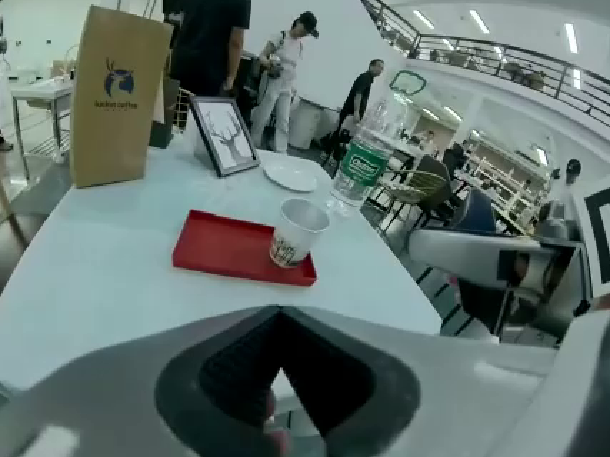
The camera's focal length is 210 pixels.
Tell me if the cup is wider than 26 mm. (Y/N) Y.
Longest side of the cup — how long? 99 mm.
